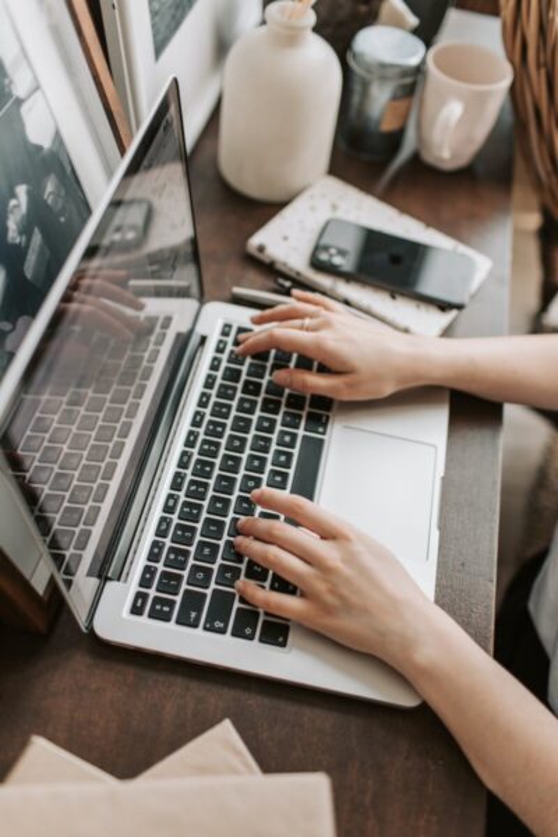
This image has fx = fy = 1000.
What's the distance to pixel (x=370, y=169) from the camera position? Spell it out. One hundred eight centimetres.
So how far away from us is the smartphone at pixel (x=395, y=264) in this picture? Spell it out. Ninety-five centimetres.
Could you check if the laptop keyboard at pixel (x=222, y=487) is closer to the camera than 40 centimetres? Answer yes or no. No.
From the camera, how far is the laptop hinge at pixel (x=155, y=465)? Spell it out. Seventy-nine centimetres.
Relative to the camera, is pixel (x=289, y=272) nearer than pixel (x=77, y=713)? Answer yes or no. No.
